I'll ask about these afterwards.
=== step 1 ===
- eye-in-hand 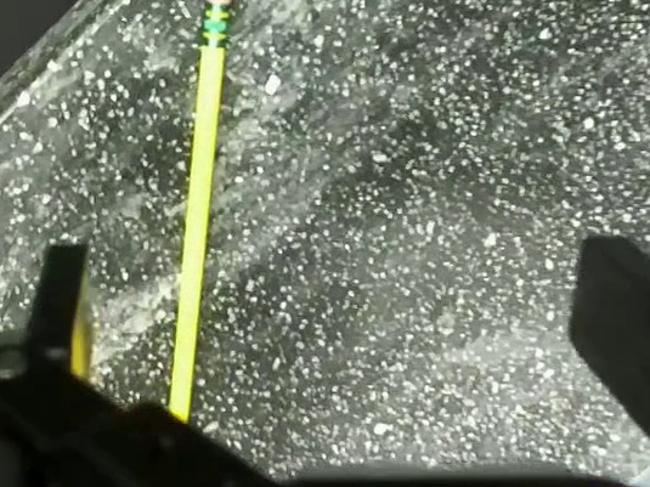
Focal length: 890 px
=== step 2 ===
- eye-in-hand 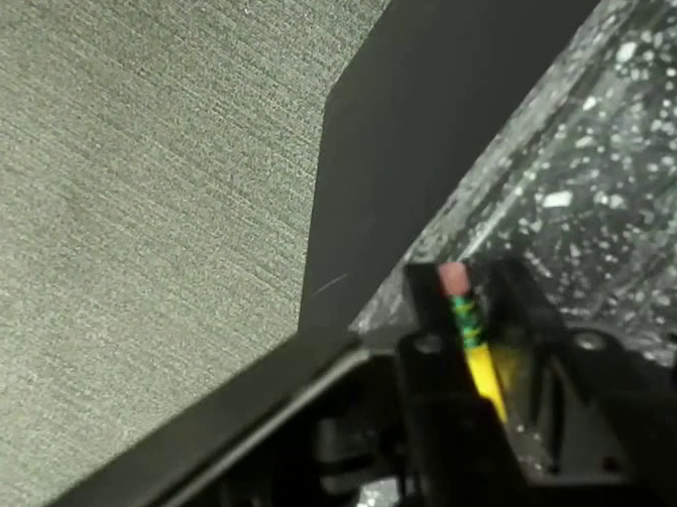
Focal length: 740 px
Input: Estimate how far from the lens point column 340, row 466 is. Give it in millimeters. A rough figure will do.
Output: Approximately 125 millimetres.
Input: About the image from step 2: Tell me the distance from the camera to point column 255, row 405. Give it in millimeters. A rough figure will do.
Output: Approximately 109 millimetres.
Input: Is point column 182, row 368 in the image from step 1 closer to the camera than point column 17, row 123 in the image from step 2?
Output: Yes.
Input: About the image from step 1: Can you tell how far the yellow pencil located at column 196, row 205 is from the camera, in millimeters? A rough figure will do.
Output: Approximately 286 millimetres.
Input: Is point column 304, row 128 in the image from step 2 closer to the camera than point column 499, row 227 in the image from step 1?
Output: No.
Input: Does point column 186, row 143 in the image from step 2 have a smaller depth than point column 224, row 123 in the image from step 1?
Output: No.
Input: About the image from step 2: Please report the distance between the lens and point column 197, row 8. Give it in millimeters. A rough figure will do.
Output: Approximately 963 millimetres.
